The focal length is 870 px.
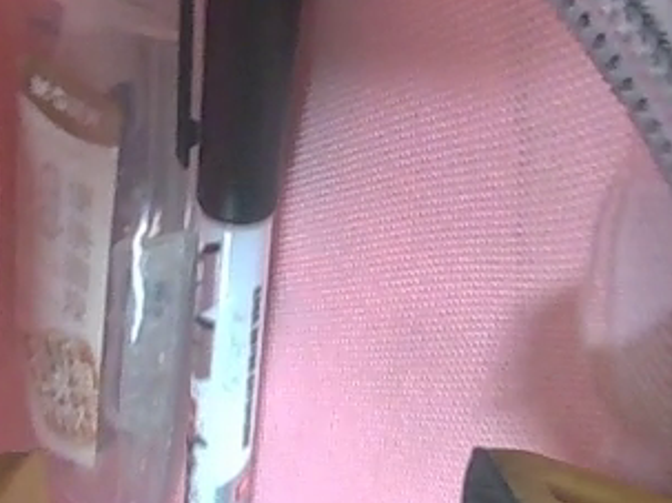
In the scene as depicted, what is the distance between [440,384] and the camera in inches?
4.56

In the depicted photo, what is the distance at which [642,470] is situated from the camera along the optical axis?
90 millimetres

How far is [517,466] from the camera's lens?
0.294 feet

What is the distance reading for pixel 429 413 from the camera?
11.9 cm

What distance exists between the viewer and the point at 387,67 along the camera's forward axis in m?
0.105

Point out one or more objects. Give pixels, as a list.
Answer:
- white band (231, 317)

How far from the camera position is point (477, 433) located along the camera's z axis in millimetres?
114

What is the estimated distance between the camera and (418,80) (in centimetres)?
10.3
